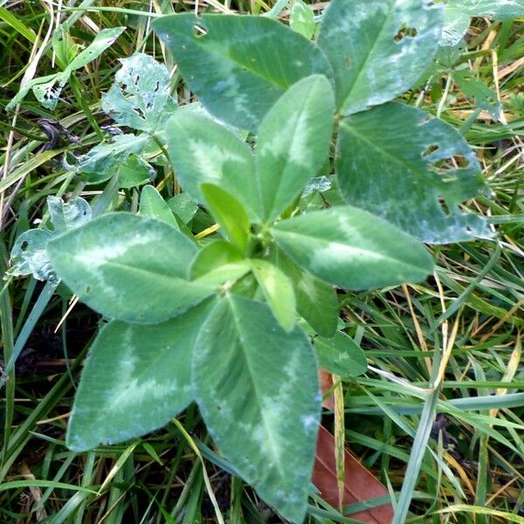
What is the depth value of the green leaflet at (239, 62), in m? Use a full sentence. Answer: From the lens, the green leaflet at (239, 62) is about 0.191 meters away.
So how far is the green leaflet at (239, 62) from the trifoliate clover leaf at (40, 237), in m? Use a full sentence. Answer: A straight line from the green leaflet at (239, 62) to the trifoliate clover leaf at (40, 237) would be 0.088 meters long.
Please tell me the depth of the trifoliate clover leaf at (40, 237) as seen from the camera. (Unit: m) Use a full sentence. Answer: The trifoliate clover leaf at (40, 237) is at a depth of 0.250 meters.
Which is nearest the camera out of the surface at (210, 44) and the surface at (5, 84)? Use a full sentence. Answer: Of the surface at (210, 44) and the surface at (5, 84), the lower depth value goes to the surface at (210, 44).
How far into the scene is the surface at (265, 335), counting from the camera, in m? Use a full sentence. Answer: In camera coordinates, the surface at (265, 335) has a depth of 0.176 meters.
